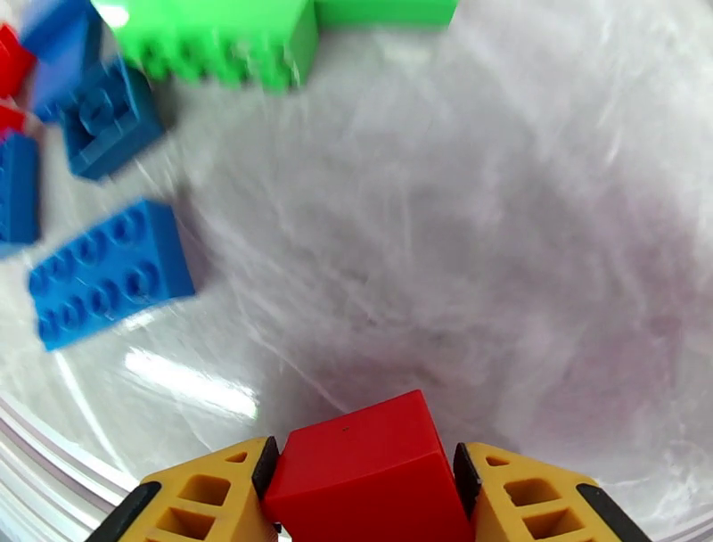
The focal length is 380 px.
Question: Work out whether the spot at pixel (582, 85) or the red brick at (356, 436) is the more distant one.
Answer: The spot at pixel (582, 85)

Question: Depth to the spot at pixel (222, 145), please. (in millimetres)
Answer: 111 millimetres

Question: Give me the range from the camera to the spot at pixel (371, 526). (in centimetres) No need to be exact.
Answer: 6 centimetres

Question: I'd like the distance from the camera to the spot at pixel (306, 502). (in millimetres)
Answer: 61 millimetres

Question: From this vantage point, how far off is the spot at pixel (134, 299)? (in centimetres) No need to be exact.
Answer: 9 centimetres

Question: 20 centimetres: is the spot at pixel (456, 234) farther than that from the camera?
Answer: No

